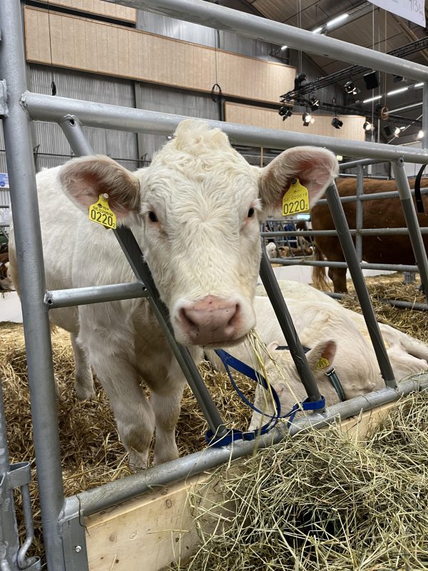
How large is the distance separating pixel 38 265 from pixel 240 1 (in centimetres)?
1963

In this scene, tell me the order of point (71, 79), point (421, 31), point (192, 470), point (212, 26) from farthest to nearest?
point (421, 31) → point (71, 79) → point (212, 26) → point (192, 470)

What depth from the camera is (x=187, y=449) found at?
203 centimetres

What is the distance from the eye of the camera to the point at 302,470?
1169mm

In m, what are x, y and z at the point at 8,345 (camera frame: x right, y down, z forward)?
(-2.12, 0.62, 4.04)

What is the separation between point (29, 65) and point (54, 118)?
45.2ft

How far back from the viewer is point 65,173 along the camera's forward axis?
3.62 feet

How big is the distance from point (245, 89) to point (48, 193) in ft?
50.0

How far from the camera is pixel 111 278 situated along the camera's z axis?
1506 mm

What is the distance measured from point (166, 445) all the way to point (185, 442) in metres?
0.28

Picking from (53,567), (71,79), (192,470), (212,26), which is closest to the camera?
(53,567)

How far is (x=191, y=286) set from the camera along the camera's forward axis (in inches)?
39.5

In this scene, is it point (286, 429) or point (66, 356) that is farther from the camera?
point (66, 356)

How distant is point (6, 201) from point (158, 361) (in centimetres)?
1392

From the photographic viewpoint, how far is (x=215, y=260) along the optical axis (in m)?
1.05

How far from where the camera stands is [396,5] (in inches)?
75.7

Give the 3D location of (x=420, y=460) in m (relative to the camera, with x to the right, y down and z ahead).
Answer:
(0.73, 0.62, 1.38)

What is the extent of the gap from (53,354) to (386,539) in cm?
324

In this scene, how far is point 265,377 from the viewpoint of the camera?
4.20ft

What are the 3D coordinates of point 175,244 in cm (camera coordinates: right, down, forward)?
(-11, -12, 114)

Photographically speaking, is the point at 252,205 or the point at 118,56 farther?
the point at 118,56

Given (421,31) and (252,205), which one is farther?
(421,31)

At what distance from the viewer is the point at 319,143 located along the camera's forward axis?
59.8 inches
